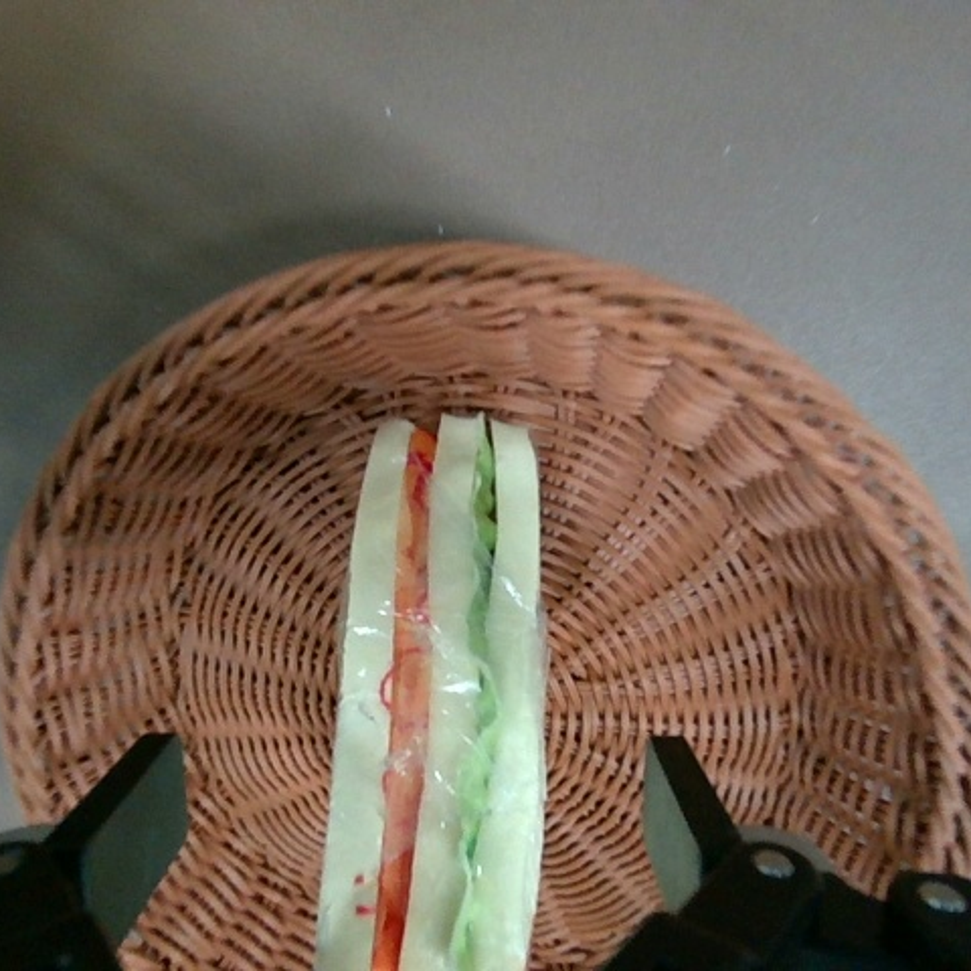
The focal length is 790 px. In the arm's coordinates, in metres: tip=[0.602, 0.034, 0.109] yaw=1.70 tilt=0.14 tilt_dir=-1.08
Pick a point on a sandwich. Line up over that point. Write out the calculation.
Sandwich: at (429, 874)
Spot straight below the gripper: (444, 684)
Error right in the image ≈ 0.001 m
Error up in the image ≈ -0.033 m
Image right, in the arm's axes = (cos(yaw), sin(yaw)) = (cos(1.70), sin(1.70)) = (-0.129, 0.992)
Image up, in the arm's axes = (-sin(yaw), cos(yaw)) = (-0.992, -0.129)
Move = error right × image right + error up × image up = 0.001 × (-0.129, 0.992) + (-0.033) × (-0.992, -0.129) = (0.033, 0.005) m
New position = tip + move = (0.602, 0.034) + (0.033, 0.005) = (0.635, 0.039) m
Length of the move = √(0.033² + 0.005²) = 0.033 m
Already lined up (within 0.02 m)? 0.033 ≥ 0.02, so no
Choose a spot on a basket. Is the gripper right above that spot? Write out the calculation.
Basket: at (759, 597)
Spot straight below the gripper: (444, 684)
Error right in the image ≈ 0.090 m
Error up in the image ≈ 0.001 m
Image right, in the arm's axes = (cos(yaw), sin(yaw)) = (cos(1.70), sin(1.70)) = (-0.129, 0.992)
Image up, in the arm's axes = (-sin(yaw), cos(yaw)) = (-0.992, -0.129)
Move = error right × image right + error up × image up = 0.090 × (-0.129, 0.992) + 0.001 × (-0.992, -0.129) = (-0.013, 0.089) m
New position = tip + move = (0.602, 0.034) + (-0.013, 0.089) = (0.589, 0.123) m
Length of the move = √((-0.013)² + 0.089²) = 0.090 m
Lined up (within 0.02 m)? 0.090 ≥ 0.02, so no
